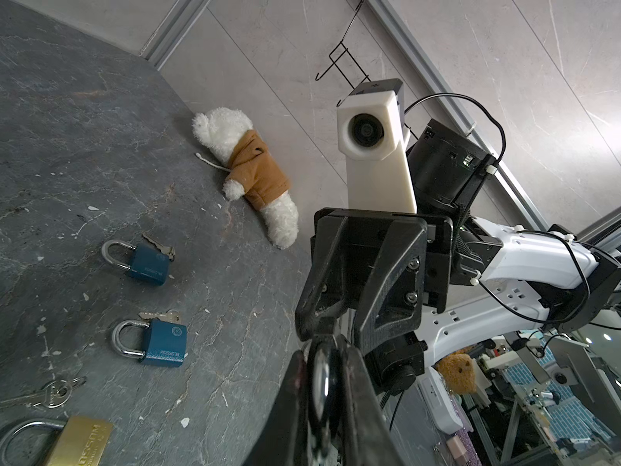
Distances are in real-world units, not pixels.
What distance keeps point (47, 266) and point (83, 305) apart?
0.04 metres

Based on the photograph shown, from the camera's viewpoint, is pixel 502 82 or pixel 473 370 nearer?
pixel 502 82

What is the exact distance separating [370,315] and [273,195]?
46.9 cm

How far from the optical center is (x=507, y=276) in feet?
0.99

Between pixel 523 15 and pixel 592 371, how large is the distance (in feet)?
2.35

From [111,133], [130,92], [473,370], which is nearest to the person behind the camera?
[111,133]

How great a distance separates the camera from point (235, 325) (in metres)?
0.35

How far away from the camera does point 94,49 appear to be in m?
0.48

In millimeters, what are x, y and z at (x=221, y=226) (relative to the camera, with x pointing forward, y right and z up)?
(459, -152, 12)

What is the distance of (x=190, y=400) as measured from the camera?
0.26 meters

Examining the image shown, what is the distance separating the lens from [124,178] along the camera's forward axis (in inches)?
13.99

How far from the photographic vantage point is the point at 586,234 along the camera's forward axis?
0.58m

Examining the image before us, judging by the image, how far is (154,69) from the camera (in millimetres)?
628

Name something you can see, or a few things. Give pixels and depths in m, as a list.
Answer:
- shackle (323,381): 0.079 m

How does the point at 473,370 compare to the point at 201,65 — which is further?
the point at 473,370

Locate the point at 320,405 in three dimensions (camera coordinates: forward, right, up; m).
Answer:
(0.074, 0.003, -0.044)

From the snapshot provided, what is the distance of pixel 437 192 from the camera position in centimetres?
22.8

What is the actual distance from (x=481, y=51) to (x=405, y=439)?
764 mm
